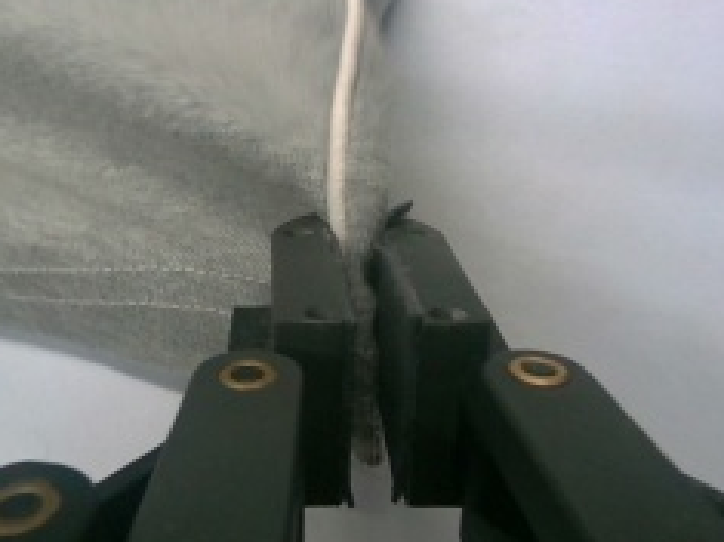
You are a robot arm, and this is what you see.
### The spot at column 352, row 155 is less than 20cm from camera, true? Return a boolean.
true

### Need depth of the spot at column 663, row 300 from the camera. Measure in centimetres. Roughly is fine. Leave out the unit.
12

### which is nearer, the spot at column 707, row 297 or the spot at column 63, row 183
spot at column 707, row 297

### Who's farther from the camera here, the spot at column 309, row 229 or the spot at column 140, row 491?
spot at column 309, row 229

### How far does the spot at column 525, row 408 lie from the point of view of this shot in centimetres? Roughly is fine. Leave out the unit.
7

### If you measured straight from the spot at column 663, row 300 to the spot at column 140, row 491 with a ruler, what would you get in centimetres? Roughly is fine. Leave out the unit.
9

